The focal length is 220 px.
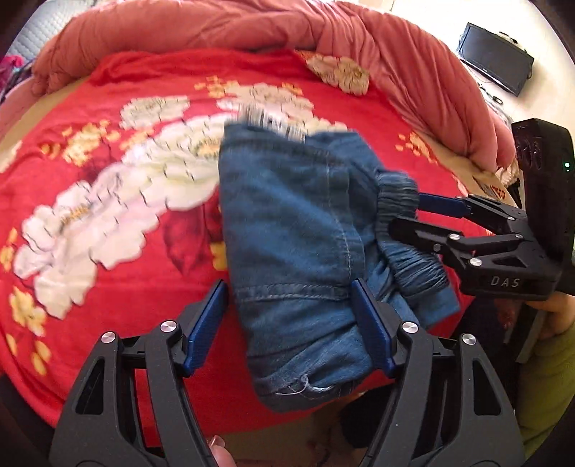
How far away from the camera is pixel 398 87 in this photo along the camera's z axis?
472 mm

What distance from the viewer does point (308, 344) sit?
0.09 metres

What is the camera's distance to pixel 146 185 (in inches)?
6.15

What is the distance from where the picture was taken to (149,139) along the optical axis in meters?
0.20

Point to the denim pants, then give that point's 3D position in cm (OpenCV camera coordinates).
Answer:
(298, 230), at (0.6, 0.1, 11.4)

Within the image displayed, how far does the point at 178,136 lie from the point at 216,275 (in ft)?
0.59

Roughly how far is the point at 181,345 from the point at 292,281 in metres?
0.06

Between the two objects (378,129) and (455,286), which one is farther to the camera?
(378,129)

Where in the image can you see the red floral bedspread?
(108, 180)

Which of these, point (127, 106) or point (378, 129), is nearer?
point (127, 106)

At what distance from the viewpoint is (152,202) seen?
146mm

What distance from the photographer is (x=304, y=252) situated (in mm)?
109

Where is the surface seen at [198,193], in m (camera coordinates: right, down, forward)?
(-0.070, -0.028, 0.163)

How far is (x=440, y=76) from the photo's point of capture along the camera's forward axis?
363 millimetres

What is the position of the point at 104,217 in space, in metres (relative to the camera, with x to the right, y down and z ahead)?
(-0.138, -0.009, 0.126)

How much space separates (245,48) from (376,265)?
590 mm

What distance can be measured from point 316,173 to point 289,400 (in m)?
0.12

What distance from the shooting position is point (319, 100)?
0.39m

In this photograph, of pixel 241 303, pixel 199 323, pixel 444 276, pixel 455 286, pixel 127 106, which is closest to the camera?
pixel 199 323
